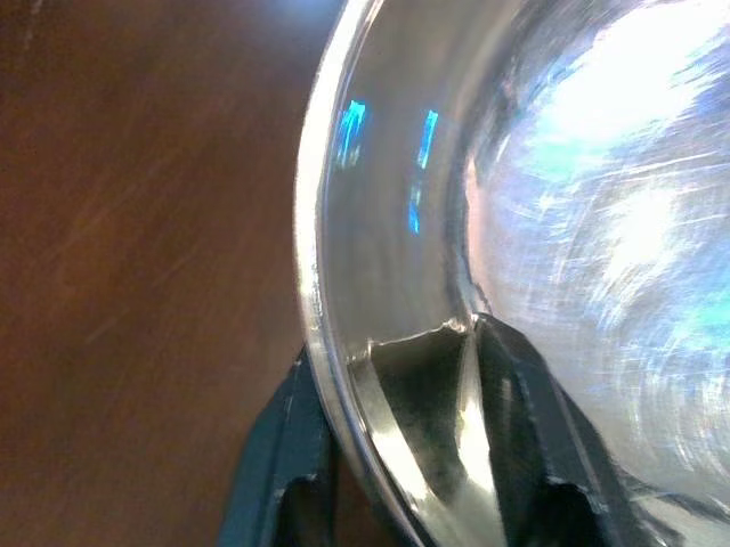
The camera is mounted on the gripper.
<question>Estimate the camera's range to the spot at pixel (617, 50). No need to be exact.</question>
<answer>The range from the camera to the spot at pixel (617, 50) is 11 cm.</answer>
<question>Estimate the camera's range to the spot at pixel (707, 213). No need to be exact.</question>
<answer>The range from the camera to the spot at pixel (707, 213) is 11 cm.</answer>
<question>Estimate the camera's range to the spot at pixel (453, 311). No need to be exact.</question>
<answer>The range from the camera to the spot at pixel (453, 311) is 11 cm.</answer>
<question>Estimate the camera's range to the spot at pixel (460, 300). No need to be exact.</question>
<answer>The range from the camera to the spot at pixel (460, 300) is 11 cm.</answer>
<question>Estimate the camera's range to the spot at pixel (399, 415). No need to be exact.</question>
<answer>The range from the camera to the spot at pixel (399, 415) is 9 cm.</answer>
<question>Estimate the camera's range to the spot at pixel (520, 353). No need to be exact.</question>
<answer>The range from the camera to the spot at pixel (520, 353) is 8 cm.</answer>
